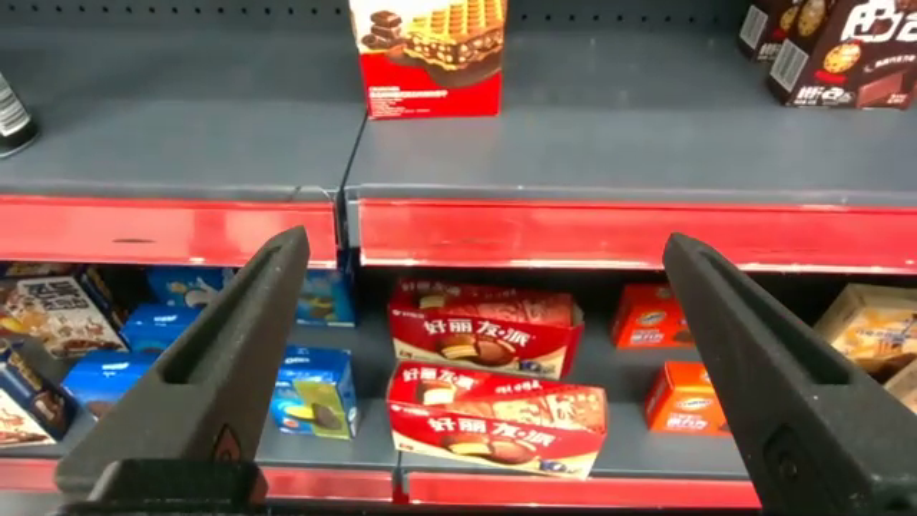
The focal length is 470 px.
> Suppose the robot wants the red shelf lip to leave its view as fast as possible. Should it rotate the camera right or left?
right
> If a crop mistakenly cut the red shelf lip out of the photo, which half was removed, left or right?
left
